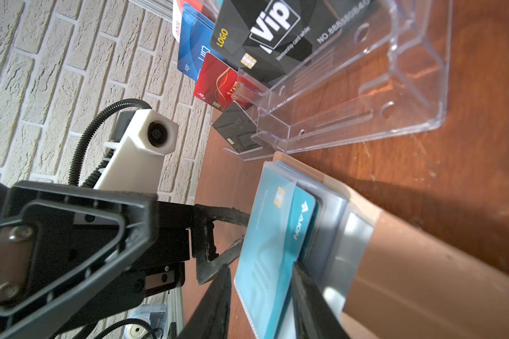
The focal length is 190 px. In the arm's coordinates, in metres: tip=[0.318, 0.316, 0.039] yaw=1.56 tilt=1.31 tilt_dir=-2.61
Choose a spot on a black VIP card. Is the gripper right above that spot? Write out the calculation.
Black VIP card: pixel (265, 28)
Spot straight below the gripper: (258, 273)
Gap right in the image ≈ 0.047 m
Gap up in the image ≈ 0.108 m
Image right, in the arm's axes = (cos(yaw), sin(yaw)) = (cos(1.56), sin(1.56)) = (0.011, 1.000)
Image up, in the arm's axes = (-sin(yaw), cos(yaw)) = (-1.000, 0.011)
Move = gap right · image right + gap up · image up = 0.047 · (0.011, 1.000) + 0.108 · (-1.000, 0.011) = (-0.107, 0.048) m
New position = tip + move = (0.318, 0.316) + (-0.107, 0.048) = (0.211, 0.364) m
Length of the move = √((-0.107)² + 0.048²) = 0.117 m
Lined up (within 0.02 m)? 0.117 ≥ 0.02, so no
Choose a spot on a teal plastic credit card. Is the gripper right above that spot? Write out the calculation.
Teal plastic credit card: pixel (273, 228)
Spot straight below the gripper: (258, 273)
Gap right in the image ≈ -0.007 m (measured parallel to the ground, though from here the point appears right of the landing spot)
Gap up in the image ≈ 0.022 m
Image right, in the arm's axes = (cos(yaw), sin(yaw)) = (cos(1.56), sin(1.56)) = (0.011, 1.000)
Image up, in the arm's axes = (-sin(yaw), cos(yaw)) = (-1.000, 0.011)
Move = gap right · image right + gap up · image up = -0.007 · (0.011, 1.000) + 0.022 · (-1.000, 0.011) = (-0.022, -0.007) m
New position = tip + move = (0.318, 0.316) + (-0.022, -0.007) = (0.296, 0.309) m
Length of the move = √((-0.022)² + (-0.007)²) = 0.023 m
Lined up (within 0.02 m)? 0.023 ≥ 0.02, so no
